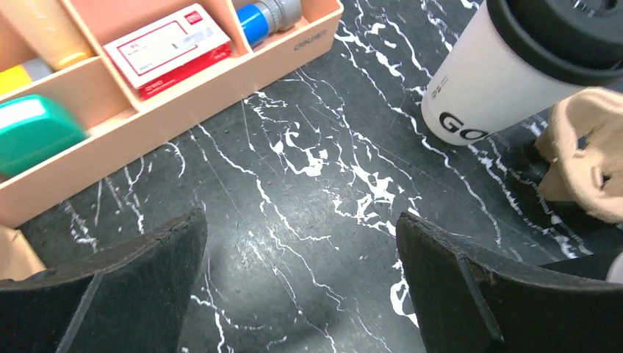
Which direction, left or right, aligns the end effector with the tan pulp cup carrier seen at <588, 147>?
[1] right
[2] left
1
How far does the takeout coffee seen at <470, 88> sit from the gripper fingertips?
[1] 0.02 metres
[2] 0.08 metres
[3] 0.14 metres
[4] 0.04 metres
3
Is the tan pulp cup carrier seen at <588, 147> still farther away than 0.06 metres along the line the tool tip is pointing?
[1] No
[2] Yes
2
